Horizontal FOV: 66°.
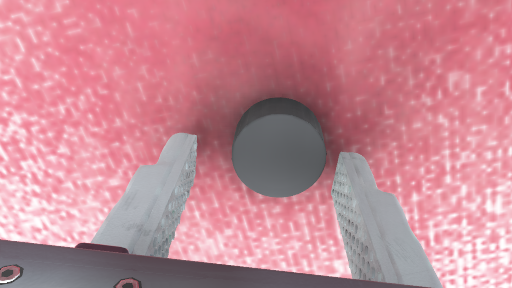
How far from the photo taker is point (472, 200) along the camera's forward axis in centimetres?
18.5

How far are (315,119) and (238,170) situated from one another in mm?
39

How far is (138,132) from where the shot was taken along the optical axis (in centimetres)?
17.8

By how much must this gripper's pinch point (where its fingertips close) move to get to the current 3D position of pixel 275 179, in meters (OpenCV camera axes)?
(0.004, 0.006, -0.002)

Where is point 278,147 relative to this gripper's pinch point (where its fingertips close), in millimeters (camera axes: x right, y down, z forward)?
(5, -7, -8)

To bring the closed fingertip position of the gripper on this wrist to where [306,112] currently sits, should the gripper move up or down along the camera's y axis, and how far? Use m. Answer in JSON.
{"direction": "up", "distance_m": 0.021}

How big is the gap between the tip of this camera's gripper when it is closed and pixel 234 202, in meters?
0.038

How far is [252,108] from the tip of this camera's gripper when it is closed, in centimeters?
2.4

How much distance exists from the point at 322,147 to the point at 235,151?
34 mm

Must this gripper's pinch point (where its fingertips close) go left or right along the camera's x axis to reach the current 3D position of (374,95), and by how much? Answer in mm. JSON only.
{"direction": "right", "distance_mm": 46}

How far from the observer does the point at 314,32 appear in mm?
155

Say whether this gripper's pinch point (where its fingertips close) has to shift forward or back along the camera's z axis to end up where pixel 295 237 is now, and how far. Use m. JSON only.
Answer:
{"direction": "forward", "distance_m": 0.036}

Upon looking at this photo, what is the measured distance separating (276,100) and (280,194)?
0.039 m

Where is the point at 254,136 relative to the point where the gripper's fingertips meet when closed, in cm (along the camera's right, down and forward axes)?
(-0.5, -1.1, -1.0)

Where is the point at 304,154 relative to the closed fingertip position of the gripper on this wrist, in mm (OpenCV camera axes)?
(15, -4, -7)

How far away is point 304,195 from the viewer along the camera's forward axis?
18.8 cm

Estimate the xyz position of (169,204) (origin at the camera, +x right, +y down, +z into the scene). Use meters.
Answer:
(-0.026, 0.018, 0.117)

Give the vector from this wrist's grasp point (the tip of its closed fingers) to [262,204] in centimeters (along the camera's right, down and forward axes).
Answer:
(-0.1, 2.1, 2.8)

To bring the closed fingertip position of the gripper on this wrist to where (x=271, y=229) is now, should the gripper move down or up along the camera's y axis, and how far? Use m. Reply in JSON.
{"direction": "down", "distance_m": 0.035}

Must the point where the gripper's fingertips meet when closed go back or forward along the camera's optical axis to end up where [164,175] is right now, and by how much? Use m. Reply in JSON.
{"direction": "back", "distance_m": 0.038}
